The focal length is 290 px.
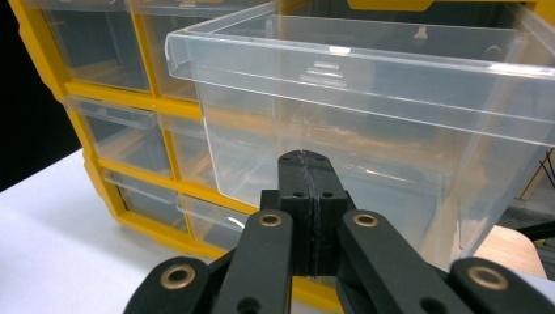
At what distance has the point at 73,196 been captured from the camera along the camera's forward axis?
468 mm

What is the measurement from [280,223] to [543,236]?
139.8 cm

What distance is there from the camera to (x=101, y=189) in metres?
0.370

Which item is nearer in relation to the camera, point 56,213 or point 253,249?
point 253,249

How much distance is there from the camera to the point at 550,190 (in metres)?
1.324

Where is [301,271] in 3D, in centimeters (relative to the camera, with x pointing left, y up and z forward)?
(-0.8, -3.5, 8.7)

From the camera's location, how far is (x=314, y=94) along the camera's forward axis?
0.081 m

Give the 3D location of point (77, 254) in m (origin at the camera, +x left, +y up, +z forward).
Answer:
(0.263, -0.129, 0.374)

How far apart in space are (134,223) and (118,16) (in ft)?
0.875

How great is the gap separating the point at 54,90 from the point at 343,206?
0.344 m

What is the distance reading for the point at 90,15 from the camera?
0.240 m

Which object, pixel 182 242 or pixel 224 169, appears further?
pixel 182 242

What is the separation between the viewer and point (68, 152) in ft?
4.702

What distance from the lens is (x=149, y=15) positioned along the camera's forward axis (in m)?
0.211

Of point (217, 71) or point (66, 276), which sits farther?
point (66, 276)

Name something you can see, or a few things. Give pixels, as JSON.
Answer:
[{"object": "pulled-out drawer", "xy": [365, 111]}]

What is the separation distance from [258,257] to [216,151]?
0.260ft

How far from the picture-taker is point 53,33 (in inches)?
10.65
